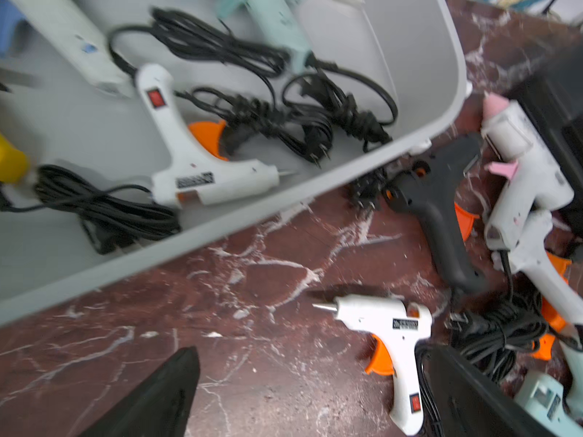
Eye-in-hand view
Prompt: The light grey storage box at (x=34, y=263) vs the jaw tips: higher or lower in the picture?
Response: higher

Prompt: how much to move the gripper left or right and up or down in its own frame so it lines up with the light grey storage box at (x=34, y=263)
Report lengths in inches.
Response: left 8.3; down 1.0

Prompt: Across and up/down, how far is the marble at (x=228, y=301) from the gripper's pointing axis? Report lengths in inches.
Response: left 3.1; down 3.0

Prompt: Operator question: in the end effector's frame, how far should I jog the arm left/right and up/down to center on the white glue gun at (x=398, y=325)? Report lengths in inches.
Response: right 3.2; down 4.3

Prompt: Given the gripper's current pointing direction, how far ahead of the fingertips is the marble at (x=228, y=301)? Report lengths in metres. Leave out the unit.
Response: 0.104

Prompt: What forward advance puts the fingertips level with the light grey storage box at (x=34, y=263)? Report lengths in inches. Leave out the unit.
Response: 3.5

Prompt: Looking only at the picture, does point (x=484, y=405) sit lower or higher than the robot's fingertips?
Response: lower

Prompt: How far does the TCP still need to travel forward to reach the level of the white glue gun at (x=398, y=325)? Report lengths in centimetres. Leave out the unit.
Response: 10.6

